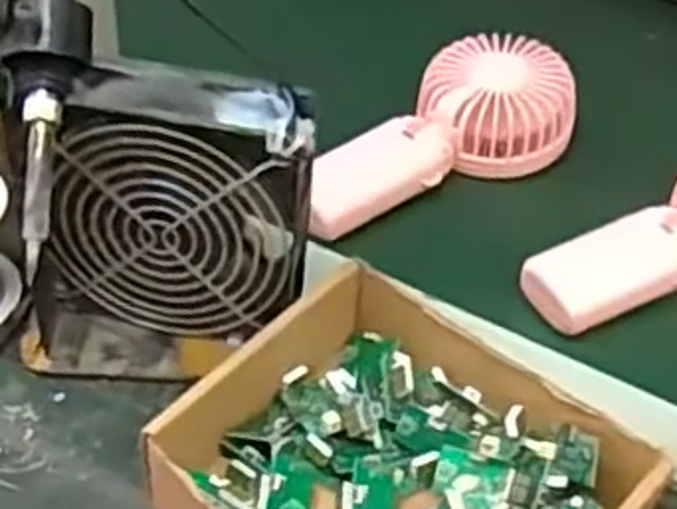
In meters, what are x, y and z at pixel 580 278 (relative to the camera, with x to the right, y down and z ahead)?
(0.119, 0.012, 0.552)

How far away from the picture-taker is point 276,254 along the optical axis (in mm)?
488

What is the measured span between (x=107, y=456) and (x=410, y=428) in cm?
13.2

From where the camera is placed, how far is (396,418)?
47.7 cm

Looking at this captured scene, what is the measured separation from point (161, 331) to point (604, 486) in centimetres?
21.3

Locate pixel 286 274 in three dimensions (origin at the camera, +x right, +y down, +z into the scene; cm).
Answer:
(-2.4, 0.9, 49.5)

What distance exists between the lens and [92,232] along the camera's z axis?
1.617ft

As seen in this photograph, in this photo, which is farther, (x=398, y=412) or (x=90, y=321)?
(x=90, y=321)

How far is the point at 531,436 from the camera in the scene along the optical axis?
472mm

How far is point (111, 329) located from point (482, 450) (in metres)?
0.188

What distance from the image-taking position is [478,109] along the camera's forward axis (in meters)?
0.622

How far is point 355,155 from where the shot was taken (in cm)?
60.5

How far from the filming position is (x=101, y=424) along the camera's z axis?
489 mm

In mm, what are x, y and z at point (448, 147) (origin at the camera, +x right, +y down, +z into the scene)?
(60, -58, 619)

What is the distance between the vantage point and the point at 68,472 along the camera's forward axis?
0.471 meters

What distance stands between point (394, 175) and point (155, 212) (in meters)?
0.168

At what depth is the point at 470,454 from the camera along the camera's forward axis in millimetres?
462

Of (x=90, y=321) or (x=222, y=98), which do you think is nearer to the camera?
(x=222, y=98)

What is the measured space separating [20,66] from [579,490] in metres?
0.271

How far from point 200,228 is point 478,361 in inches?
5.22
